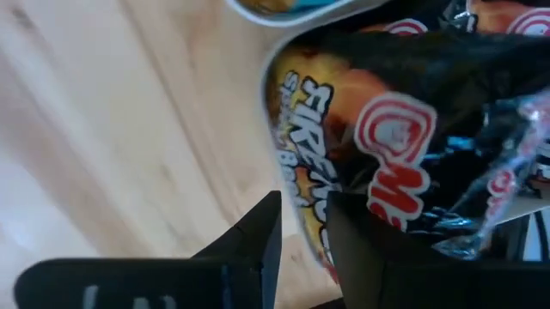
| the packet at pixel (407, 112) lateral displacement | right by 26 mm |
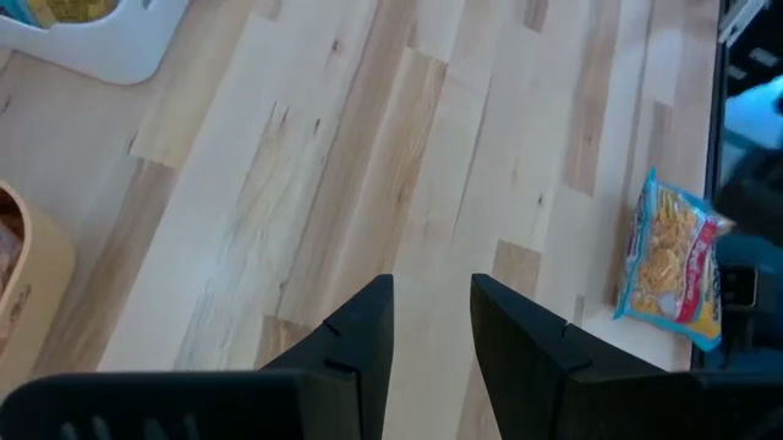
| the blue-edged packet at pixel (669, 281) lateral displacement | right by 233 mm |
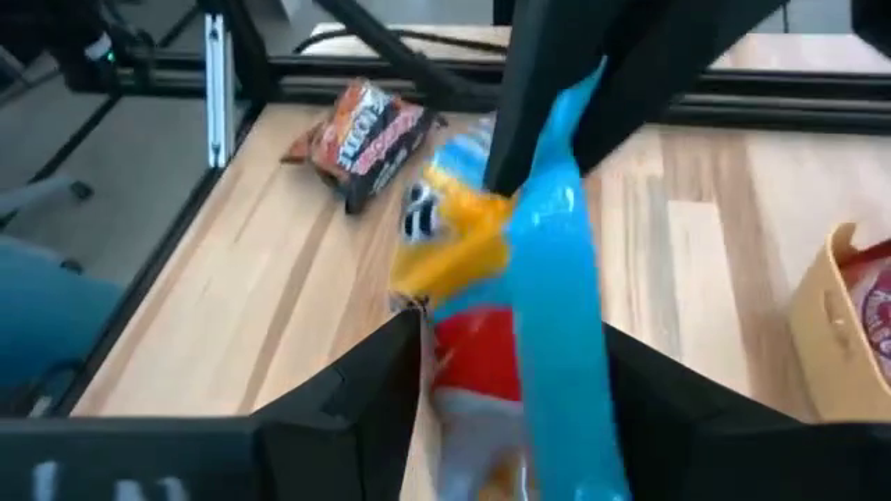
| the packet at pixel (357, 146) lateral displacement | left by 99 mm |
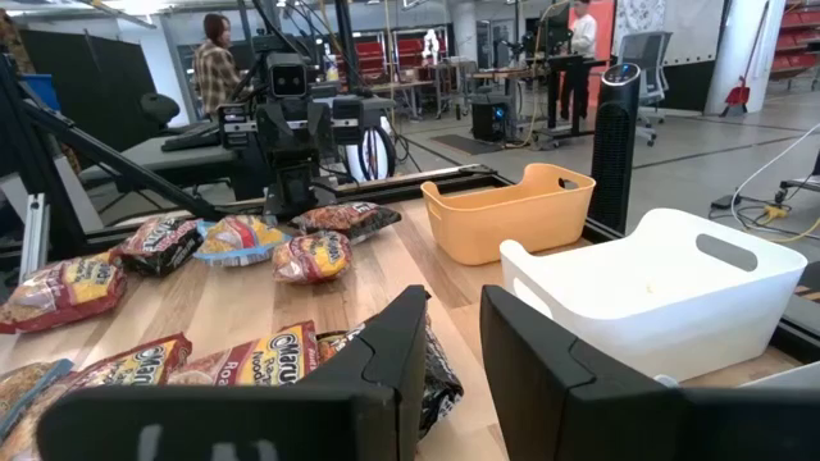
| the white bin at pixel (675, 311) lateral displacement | right by 166 mm |
